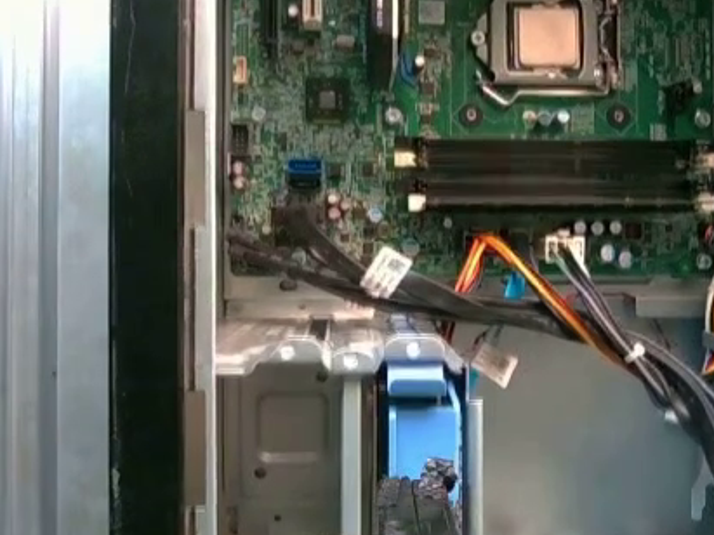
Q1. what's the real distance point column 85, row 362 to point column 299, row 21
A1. 20.1 centimeters

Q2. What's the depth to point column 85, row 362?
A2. 35.3 centimeters

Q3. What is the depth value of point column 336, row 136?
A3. 33.6 centimeters

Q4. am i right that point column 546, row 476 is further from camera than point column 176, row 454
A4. yes

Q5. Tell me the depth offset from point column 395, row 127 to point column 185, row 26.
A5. -15.3 centimeters

